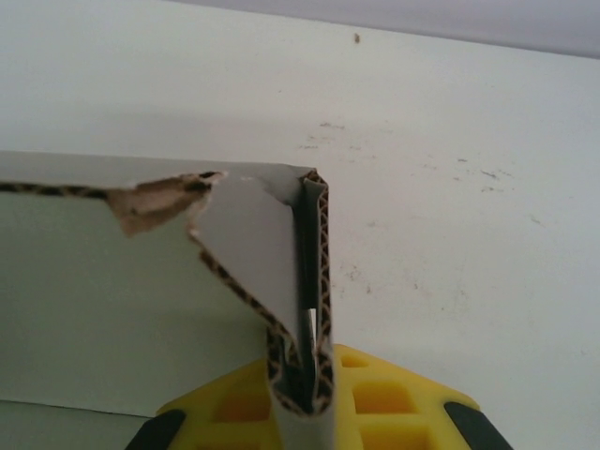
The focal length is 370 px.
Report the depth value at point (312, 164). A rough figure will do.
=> ~30cm.
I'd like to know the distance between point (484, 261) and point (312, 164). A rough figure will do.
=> ~15cm.
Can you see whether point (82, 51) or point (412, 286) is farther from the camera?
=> Point (82, 51).
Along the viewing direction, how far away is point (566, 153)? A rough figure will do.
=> ~33cm.
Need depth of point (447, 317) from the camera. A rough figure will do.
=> ~25cm.
